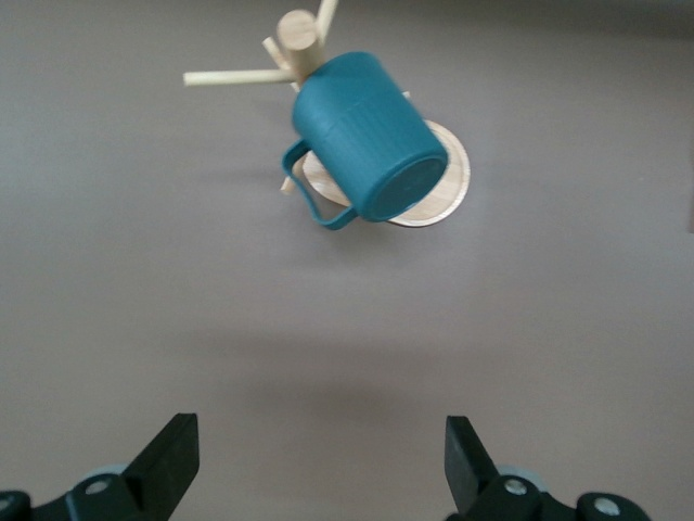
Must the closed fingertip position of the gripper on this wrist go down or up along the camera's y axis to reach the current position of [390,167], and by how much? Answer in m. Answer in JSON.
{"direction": "up", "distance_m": 0.124}

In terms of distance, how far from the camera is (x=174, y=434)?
0.437 ft

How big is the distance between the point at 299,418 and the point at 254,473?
0.316ft

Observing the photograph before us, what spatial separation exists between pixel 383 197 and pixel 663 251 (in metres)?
0.467

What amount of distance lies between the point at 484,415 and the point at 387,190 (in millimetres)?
398

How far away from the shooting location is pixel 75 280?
547 millimetres

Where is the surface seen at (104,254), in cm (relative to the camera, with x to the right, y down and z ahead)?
(-32.2, -1.4, 54.7)

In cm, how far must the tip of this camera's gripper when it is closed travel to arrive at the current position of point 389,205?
17.7

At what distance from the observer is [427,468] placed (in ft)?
1.816

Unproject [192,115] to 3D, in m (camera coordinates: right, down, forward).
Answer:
(-0.205, -0.194, 0.543)

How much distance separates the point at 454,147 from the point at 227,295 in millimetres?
350

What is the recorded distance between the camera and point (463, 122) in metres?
0.542

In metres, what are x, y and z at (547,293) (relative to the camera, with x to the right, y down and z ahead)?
(0.257, 0.037, 0.547)

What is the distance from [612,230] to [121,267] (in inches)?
25.32

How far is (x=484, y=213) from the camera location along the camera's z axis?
1.789 ft

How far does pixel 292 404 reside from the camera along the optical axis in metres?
0.552

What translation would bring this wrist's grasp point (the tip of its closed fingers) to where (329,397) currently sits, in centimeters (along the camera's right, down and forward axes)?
(-1.8, 11.2, 38.7)

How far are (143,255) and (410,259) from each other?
0.348 metres

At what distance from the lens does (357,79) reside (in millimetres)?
287

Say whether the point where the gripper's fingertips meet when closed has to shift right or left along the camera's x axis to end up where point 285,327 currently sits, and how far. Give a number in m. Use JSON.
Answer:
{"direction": "left", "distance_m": 0.074}

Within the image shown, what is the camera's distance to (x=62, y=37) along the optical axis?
1.769ft

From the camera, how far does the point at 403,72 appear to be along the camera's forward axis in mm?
541
